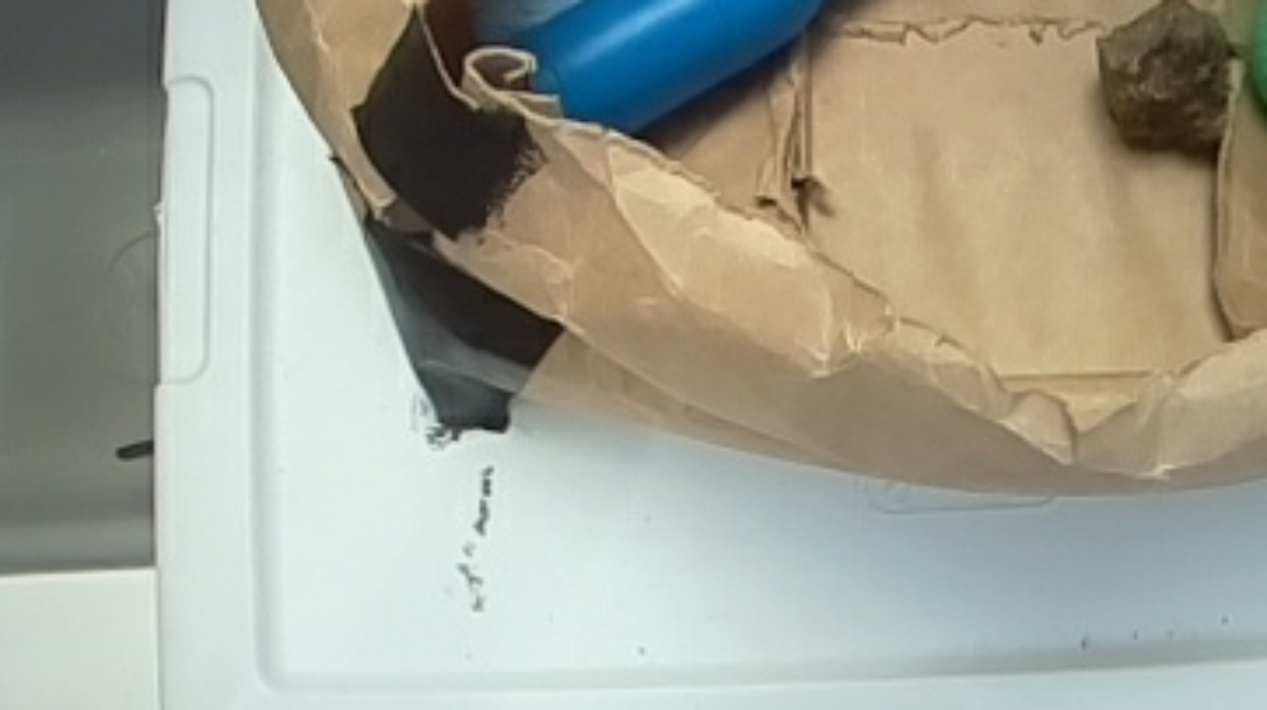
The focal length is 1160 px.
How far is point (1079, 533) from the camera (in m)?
0.287
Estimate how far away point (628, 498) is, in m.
0.292
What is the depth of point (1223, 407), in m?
0.170
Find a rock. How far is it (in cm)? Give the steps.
Location: (1163, 68)
Opposite edges: (1157, 145), (1166, 2)
Span in pixels = √((1166 − 1157)² + (145 − 2)²) = 143 px
Actual span ≈ 3.5 cm
Distance = focal length × actual span / span in pixels = 1160 × 3.5 / 143 = 28.4 cm
